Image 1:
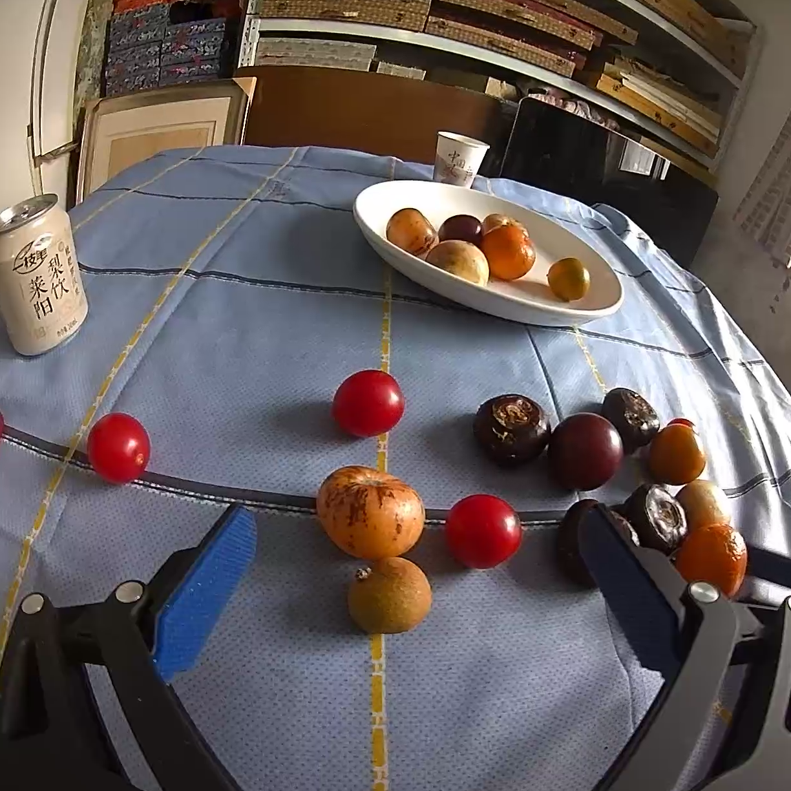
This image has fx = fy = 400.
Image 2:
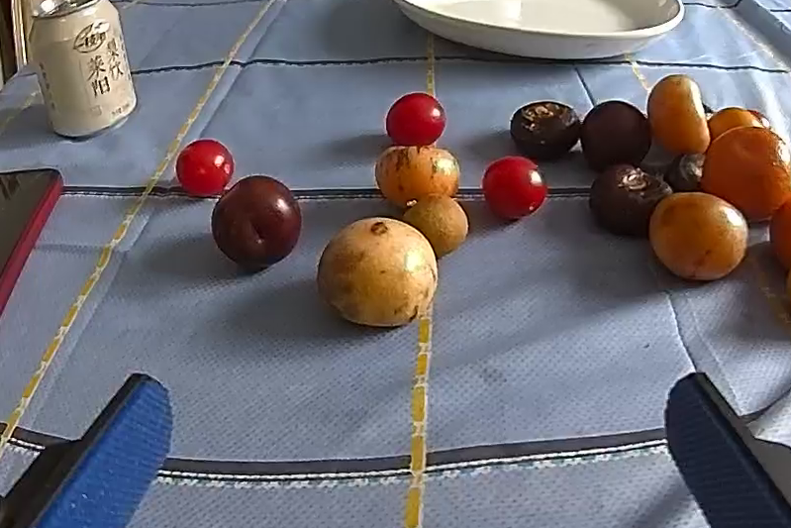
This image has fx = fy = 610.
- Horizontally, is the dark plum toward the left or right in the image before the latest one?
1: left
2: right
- 2
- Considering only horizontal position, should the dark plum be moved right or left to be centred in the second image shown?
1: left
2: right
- 2
